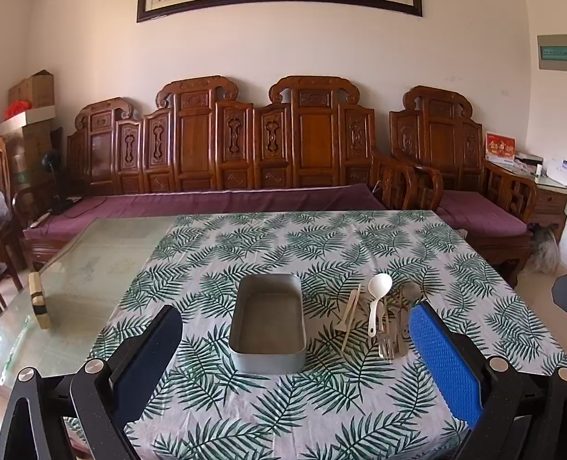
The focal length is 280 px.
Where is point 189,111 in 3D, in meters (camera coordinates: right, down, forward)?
(-0.556, -0.693, 1.485)

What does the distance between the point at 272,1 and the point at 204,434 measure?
1.86m

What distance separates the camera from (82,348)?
1.363 feet

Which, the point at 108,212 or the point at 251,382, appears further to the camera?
the point at 108,212

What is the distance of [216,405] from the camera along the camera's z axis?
34.8 centimetres

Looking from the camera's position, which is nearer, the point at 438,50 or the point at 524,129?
the point at 438,50

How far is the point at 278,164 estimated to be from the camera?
5.086 ft

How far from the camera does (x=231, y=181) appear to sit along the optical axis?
1.57 meters

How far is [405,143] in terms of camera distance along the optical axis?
1.51m

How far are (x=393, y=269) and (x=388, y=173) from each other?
29.72 inches

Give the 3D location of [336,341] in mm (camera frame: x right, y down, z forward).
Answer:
(93, 198, 466)

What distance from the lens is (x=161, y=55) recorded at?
1374mm

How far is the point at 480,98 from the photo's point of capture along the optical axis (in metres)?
1.40

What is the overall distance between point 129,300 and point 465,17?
91.21 inches

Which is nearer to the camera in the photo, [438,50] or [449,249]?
[449,249]

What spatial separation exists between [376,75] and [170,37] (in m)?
1.28

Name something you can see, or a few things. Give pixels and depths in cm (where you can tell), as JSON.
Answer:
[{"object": "glass-topped table", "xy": [86, 273]}, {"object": "empty grey metal tray", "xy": [267, 327], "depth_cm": 50.0}, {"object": "leaf-print tablecloth", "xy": [296, 410], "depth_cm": 34.5}, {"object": "small pale block", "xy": [39, 300]}, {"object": "white spoon", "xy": [377, 295], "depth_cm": 55.8}]

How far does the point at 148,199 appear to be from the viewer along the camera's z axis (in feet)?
4.81
